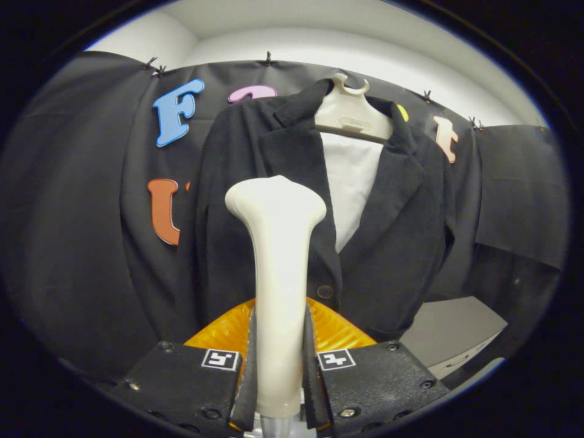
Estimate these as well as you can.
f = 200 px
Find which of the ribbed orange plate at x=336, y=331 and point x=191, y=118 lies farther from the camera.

Point x=191, y=118 lies farther out.

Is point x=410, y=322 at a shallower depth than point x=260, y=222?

No

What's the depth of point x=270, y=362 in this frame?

Around 7.8 cm.

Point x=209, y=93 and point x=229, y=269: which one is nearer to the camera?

Point x=229, y=269 is closer.

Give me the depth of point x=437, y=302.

Somewhere near 48.0 cm.

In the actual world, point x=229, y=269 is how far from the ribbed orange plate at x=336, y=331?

It's about 15.2 cm.

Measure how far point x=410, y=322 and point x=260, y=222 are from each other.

I get 32.0 cm.

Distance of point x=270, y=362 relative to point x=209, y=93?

I'd say 88.7 cm.

